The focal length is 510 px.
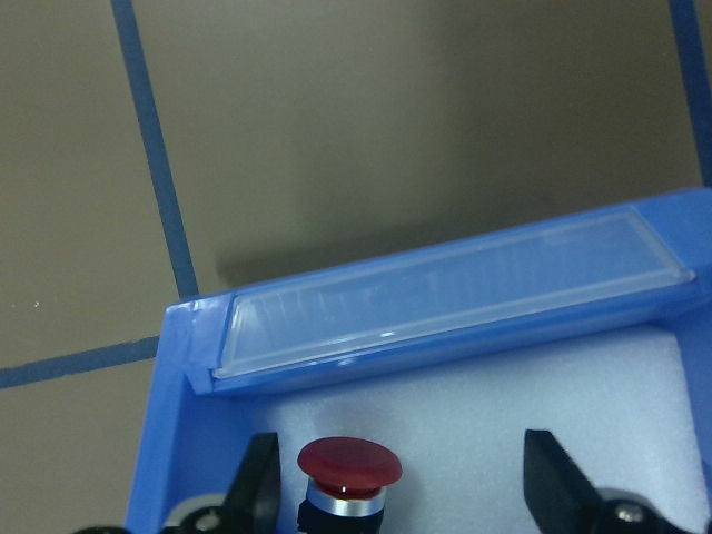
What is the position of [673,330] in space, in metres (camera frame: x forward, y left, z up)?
(0.198, -0.121, -0.025)

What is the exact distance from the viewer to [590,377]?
20.3 cm

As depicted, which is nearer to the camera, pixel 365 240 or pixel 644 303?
pixel 644 303

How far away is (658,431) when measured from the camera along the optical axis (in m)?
0.202

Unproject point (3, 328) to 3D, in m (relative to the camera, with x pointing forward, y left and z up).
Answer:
(0.255, 0.178, -0.031)

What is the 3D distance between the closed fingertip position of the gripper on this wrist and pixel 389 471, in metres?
0.028

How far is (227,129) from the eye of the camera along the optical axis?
9.30 inches

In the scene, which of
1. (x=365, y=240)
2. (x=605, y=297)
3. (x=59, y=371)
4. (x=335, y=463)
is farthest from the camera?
(x=59, y=371)

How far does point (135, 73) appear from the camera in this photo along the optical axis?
0.239 m

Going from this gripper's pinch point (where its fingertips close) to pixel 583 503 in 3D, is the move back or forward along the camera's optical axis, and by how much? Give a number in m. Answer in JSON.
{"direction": "back", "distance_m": 0.048}

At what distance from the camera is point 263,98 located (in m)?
0.234

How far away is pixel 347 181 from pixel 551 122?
9.2 cm

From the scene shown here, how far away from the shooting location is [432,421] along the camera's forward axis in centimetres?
21.1

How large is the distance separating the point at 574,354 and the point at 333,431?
10.3cm

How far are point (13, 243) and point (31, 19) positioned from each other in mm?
107

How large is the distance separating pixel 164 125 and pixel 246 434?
0.474 ft

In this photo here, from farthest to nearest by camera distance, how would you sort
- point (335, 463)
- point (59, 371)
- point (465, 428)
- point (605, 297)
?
point (59, 371), point (465, 428), point (335, 463), point (605, 297)

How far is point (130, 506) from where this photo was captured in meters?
0.152

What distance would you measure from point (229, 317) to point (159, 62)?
0.131m

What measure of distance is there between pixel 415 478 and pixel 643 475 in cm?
9.0

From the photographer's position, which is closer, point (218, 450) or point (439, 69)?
point (218, 450)

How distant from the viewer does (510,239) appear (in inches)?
7.14

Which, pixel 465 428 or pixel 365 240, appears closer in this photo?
pixel 465 428

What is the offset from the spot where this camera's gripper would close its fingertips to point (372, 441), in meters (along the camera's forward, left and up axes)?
(0.054, 0.007, -0.014)

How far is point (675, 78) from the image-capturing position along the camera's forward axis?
217mm

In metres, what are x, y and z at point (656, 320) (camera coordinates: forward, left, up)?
(0.197, -0.113, -0.021)

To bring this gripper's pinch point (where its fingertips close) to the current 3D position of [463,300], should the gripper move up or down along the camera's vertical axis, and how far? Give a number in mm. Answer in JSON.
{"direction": "up", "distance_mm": 47}
